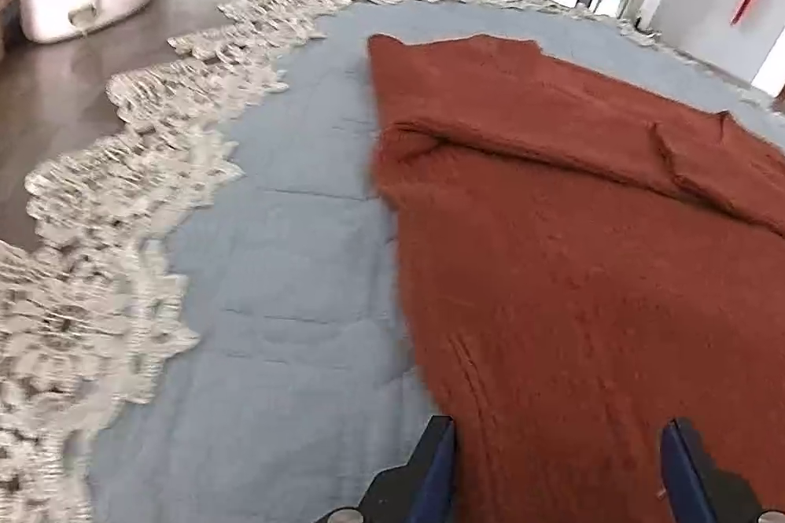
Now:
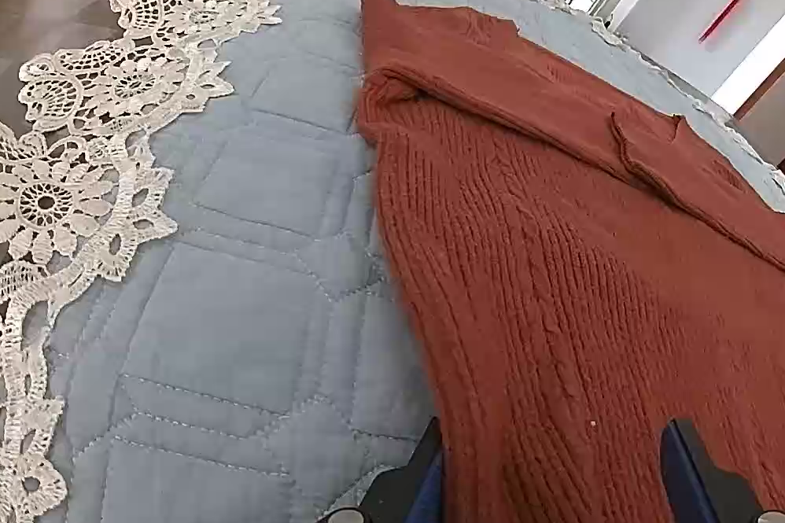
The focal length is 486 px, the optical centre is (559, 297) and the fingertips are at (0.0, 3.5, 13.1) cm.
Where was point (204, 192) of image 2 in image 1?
[223, 292]
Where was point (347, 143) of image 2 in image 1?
[368, 211]
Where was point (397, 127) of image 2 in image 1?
[419, 183]
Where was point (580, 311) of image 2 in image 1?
[637, 360]
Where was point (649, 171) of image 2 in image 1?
[699, 182]
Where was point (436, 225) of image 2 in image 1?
[471, 289]
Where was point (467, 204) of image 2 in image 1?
[503, 259]
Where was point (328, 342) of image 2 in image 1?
[368, 442]
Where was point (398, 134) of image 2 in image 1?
[421, 191]
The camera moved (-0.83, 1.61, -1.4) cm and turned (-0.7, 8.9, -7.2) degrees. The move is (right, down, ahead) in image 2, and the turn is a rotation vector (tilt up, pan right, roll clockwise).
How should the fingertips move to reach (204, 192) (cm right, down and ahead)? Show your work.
Same point in image 1: (223, 292)
Lens distortion: too large to triangulate
Depth by eye ≈ 11.9 cm
Right of the camera ≈ -11.1 cm
Down from the camera ≈ -3.3 cm
Offset = (right, down, depth) - fingertips = (-11.1, -3.3, 11.9) - (0.0, 3.5, 13.1) = (-11.1, -6.8, -1.2) cm
Between the fingers? no
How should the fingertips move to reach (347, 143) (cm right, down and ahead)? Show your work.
Same point in image 1: (368, 211)
Lens distortion: too large to triangulate
Depth by eye ≈ 17.0 cm
Right of the camera ≈ -8.3 cm
Down from the camera ≈ -6.0 cm
Offset = (right, down, depth) - fingertips = (-8.3, -6.0, 17.0) - (0.0, 3.5, 13.1) = (-8.3, -9.5, 3.9) cm
Between the fingers? no
